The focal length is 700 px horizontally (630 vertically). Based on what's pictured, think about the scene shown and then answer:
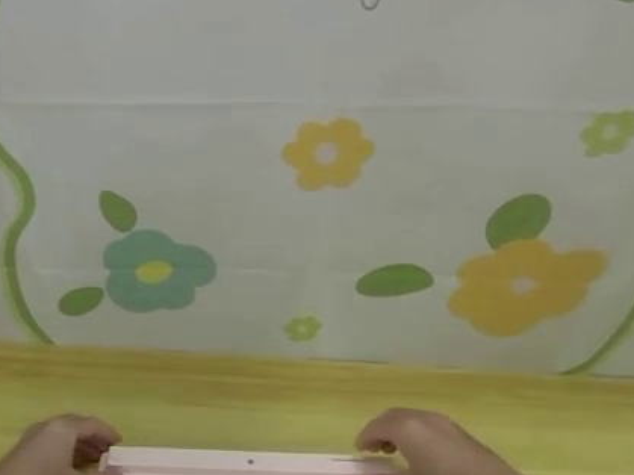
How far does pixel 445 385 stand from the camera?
83.4 centimetres

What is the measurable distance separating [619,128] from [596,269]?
0.589 ft

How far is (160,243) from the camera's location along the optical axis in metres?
0.70

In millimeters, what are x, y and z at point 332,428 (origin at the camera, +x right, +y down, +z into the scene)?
(15, 234, 787)

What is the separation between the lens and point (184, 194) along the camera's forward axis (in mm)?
668

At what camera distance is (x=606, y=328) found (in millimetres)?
830

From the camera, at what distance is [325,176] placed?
0.67 meters

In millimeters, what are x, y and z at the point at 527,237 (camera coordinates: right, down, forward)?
(200, 0, 738)

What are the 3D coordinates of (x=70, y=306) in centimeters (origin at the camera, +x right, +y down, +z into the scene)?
(-27.1, 8.5, 74.0)

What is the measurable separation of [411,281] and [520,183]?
0.15 meters

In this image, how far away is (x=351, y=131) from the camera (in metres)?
0.64

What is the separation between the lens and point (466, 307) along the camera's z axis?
0.80 m

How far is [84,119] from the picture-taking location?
1.985 feet

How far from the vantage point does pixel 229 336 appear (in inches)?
31.27
